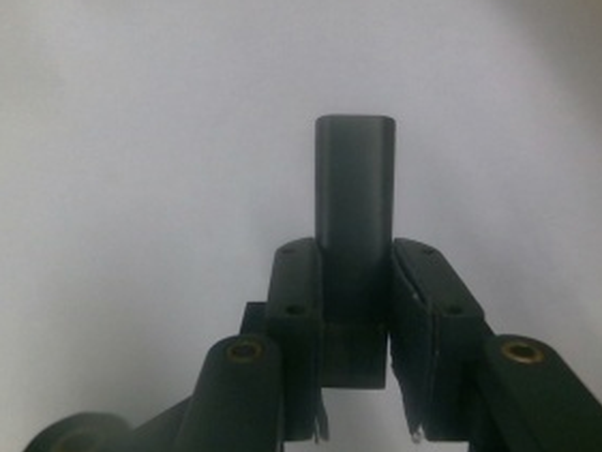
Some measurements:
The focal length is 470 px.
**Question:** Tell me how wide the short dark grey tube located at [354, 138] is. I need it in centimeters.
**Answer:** 1.5 cm

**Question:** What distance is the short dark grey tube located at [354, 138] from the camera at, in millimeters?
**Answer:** 90 mm

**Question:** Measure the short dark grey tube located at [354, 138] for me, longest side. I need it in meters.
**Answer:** 0.040 m

